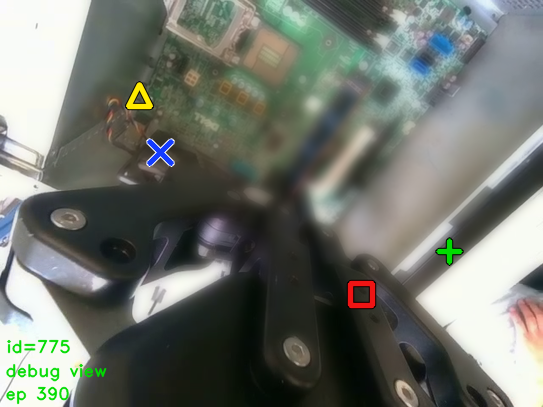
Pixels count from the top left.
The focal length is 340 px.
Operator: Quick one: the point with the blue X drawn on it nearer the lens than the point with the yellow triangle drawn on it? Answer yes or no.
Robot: yes
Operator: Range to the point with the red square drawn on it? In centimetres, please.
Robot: 8.9
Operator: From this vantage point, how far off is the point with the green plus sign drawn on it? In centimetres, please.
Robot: 22.2
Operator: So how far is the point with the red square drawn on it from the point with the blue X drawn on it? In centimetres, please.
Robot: 21.3
